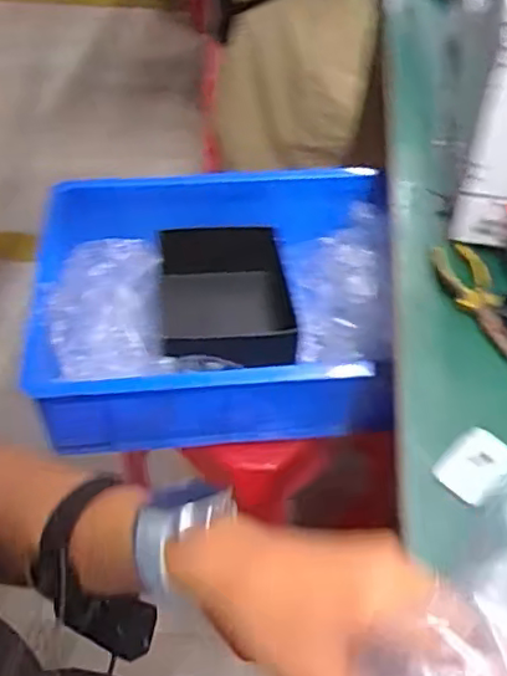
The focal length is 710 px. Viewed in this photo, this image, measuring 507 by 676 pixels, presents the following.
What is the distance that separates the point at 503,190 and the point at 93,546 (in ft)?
1.688

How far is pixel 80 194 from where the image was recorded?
100.9cm

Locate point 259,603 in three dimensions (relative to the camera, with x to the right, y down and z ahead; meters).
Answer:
(0.003, 0.134, 0.362)

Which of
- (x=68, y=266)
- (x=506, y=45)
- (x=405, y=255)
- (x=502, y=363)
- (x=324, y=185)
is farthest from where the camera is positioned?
(x=324, y=185)

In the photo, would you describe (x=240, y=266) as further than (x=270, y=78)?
No

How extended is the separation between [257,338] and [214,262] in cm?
19.1

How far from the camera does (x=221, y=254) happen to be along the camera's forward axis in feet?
3.522

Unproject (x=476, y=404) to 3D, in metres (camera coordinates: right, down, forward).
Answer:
(0.208, 0.062, 0.658)

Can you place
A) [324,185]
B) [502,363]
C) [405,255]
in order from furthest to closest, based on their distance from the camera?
[324,185], [405,255], [502,363]

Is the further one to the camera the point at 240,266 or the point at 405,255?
the point at 240,266

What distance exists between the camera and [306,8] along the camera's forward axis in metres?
1.361

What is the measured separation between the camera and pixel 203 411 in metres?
0.846

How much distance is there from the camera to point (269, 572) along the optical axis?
14.52 inches

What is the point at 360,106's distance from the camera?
1.371 meters

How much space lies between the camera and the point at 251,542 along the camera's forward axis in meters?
0.379

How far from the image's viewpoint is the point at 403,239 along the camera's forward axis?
0.778m

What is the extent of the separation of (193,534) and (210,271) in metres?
0.733

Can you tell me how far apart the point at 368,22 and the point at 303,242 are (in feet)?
1.657

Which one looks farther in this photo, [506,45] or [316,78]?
[316,78]

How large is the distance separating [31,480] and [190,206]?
0.627 meters

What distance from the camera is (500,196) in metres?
0.705

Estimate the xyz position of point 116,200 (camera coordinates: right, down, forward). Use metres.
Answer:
(-0.196, -0.197, 1.023)

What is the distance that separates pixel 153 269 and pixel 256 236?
176mm
